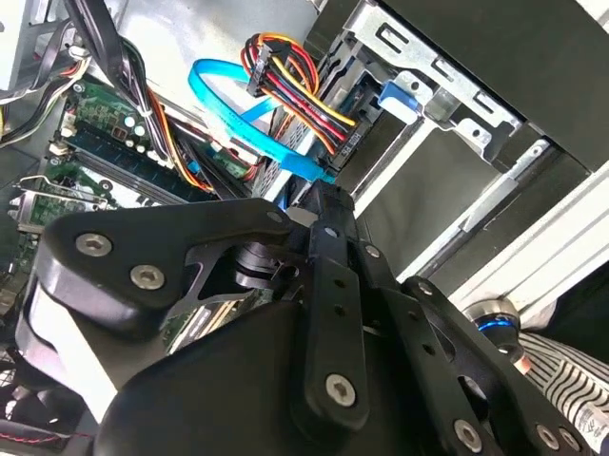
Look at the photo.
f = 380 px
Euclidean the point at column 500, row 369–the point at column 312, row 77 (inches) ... 7
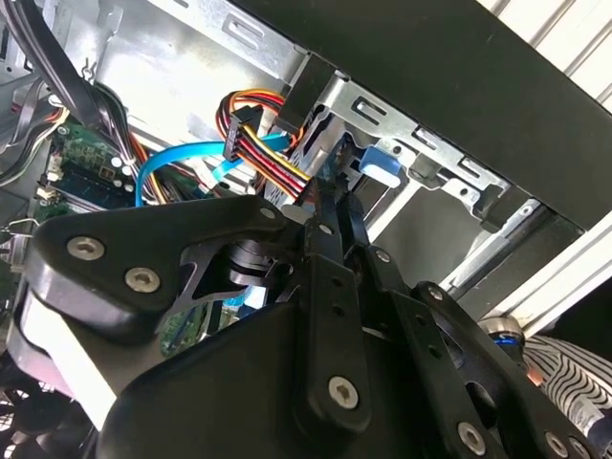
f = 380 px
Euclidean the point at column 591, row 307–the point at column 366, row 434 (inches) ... 33
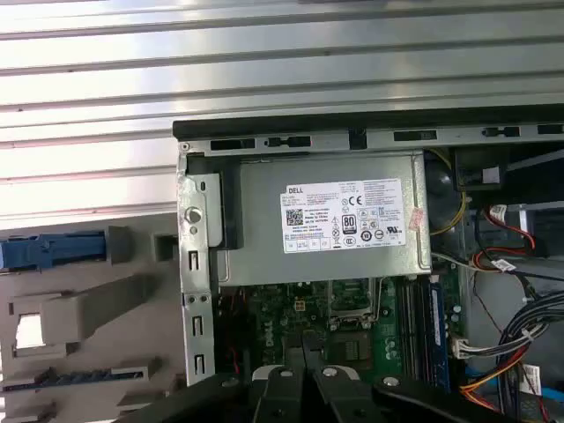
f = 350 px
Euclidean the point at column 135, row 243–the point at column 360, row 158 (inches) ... 10
